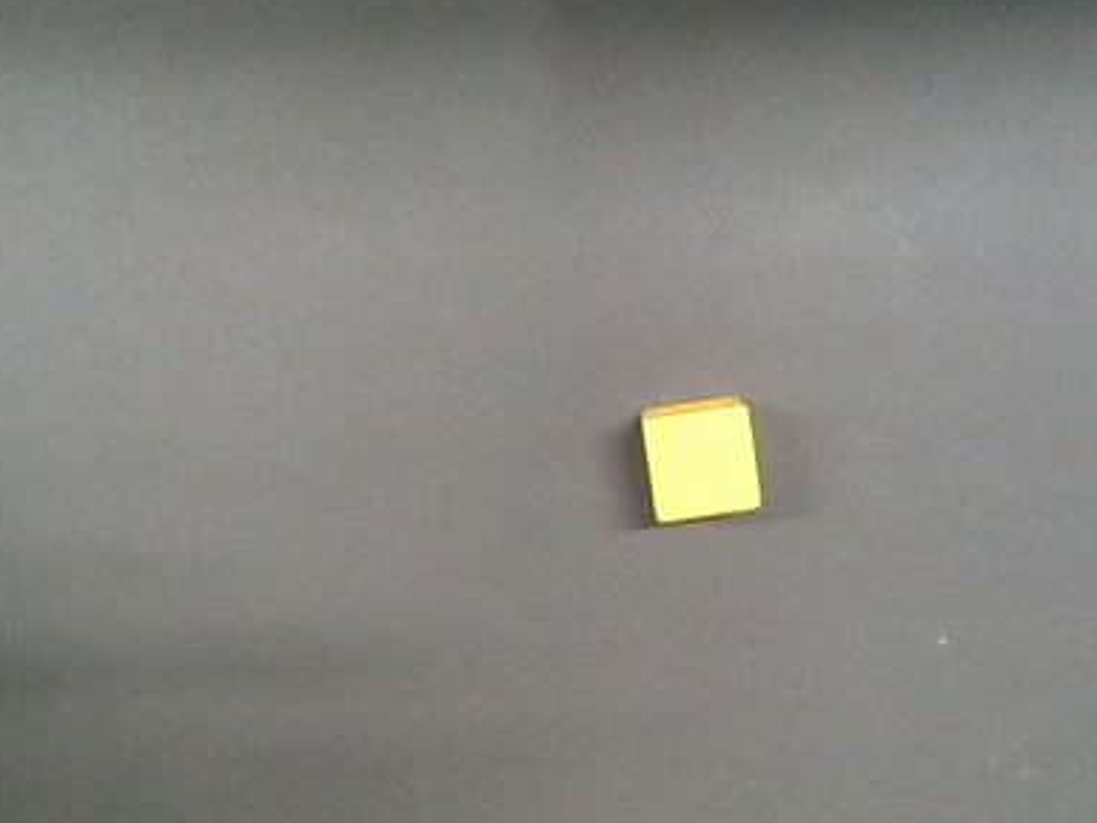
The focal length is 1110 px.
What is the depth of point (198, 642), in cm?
60.3
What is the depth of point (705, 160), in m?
0.55
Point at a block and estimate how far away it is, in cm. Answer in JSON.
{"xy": [699, 442], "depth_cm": 52.1}
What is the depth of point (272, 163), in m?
0.56
